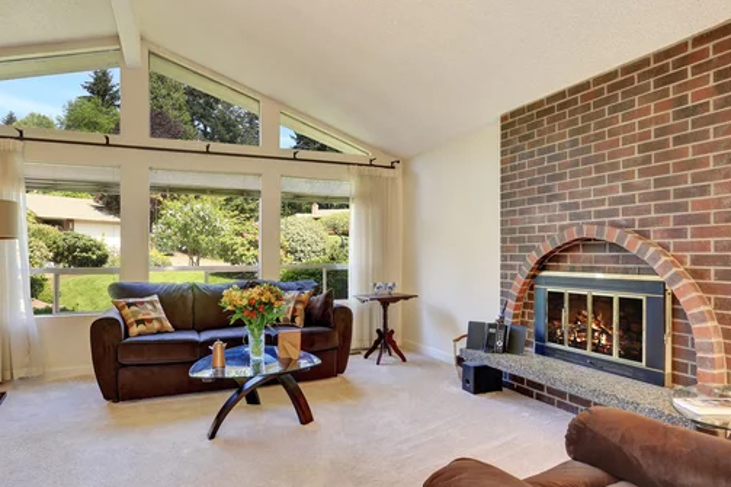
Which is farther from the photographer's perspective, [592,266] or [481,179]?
[481,179]

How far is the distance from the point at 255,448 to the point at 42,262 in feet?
9.89

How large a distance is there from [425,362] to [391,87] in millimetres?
2679

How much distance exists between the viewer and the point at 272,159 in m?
4.81

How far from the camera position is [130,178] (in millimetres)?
4206

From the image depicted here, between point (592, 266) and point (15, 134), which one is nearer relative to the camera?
point (592, 266)

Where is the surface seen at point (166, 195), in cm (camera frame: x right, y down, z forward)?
(-206, -49, 442)

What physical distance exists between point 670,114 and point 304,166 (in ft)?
11.1

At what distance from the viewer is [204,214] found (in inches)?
180

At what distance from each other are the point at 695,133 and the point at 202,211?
13.5ft

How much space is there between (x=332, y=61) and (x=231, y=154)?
61.0 inches

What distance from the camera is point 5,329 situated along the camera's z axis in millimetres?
3670

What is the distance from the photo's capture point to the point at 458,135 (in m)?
4.45

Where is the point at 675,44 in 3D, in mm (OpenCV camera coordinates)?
(1768, -1136, 2629)

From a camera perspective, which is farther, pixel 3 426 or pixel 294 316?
pixel 294 316

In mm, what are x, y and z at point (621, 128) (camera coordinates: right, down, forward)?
(1652, -739, 2934)

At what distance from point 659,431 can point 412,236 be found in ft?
12.8

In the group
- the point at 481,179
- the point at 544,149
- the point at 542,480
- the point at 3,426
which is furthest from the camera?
the point at 481,179

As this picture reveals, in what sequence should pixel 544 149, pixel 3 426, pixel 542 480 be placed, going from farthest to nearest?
pixel 544 149
pixel 3 426
pixel 542 480

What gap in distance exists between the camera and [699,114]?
8.30 feet

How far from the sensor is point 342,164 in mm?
5118

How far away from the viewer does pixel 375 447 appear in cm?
247

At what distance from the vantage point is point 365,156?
5257 millimetres
